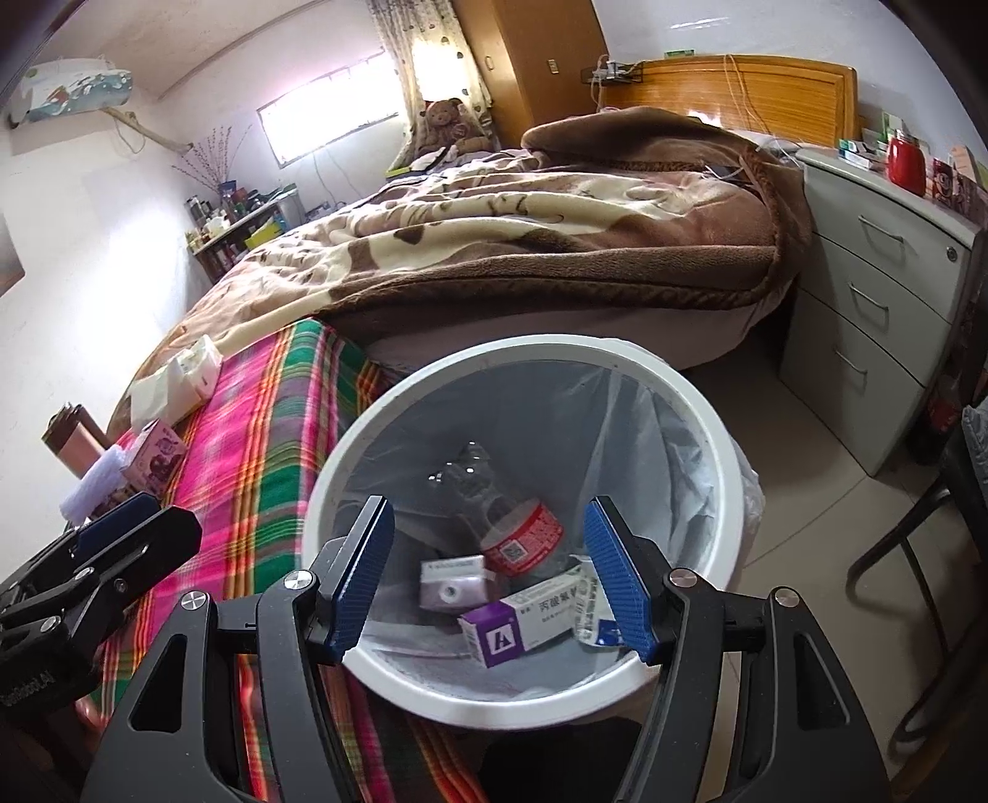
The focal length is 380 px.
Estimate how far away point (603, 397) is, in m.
0.25
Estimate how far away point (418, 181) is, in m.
1.39
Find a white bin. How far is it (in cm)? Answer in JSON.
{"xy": [346, 445], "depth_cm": 24.3}
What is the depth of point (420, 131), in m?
1.93
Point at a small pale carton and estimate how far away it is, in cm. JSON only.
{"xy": [451, 581], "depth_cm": 24.6}
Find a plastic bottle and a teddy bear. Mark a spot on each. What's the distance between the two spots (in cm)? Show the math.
Plastic bottle: pixel (519, 538), depth ≈ 25.4 cm
Teddy bear: pixel (445, 121), depth ≈ 189.7 cm
Offset in the image plane ≈ 193.7 cm
Depth offset = 189.7 - 25.4 = 164.3 cm
Distance = sqrt(offset in the image plane^2 + depth offset^2) = sqrt(193.7^2 + 164.3^2) = 254.0 cm
